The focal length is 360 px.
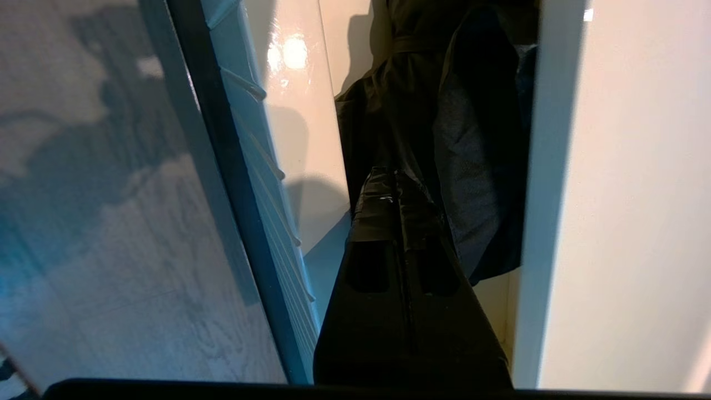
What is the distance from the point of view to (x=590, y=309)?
192mm

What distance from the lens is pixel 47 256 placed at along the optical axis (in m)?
0.447

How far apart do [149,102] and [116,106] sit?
0.119 feet

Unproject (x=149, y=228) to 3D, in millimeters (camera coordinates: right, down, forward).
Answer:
(-282, 36, 483)

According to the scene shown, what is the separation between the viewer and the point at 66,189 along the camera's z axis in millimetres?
430

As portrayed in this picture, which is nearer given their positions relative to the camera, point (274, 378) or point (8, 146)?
point (8, 146)

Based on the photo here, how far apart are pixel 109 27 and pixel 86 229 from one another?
250 millimetres

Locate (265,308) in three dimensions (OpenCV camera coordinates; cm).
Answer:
(-15.2, 18.0, 59.9)

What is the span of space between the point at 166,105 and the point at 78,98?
0.299 ft

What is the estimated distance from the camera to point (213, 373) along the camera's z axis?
23.66 inches

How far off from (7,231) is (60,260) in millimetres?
62

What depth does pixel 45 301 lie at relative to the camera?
464 mm

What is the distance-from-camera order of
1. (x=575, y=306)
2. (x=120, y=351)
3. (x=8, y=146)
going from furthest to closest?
(x=120, y=351) → (x=8, y=146) → (x=575, y=306)

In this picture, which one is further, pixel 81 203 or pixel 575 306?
pixel 81 203

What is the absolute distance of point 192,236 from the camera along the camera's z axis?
509mm

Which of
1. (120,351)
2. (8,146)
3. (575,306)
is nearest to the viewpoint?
(575,306)

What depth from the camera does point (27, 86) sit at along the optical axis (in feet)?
1.253

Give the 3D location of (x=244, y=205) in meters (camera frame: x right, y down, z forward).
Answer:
(-0.161, 0.006, 0.515)

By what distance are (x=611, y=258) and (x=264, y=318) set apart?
53.8cm

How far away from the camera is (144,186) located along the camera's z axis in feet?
1.515

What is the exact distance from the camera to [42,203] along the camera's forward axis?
426 mm

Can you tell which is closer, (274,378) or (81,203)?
(81,203)

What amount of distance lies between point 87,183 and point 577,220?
1.690ft
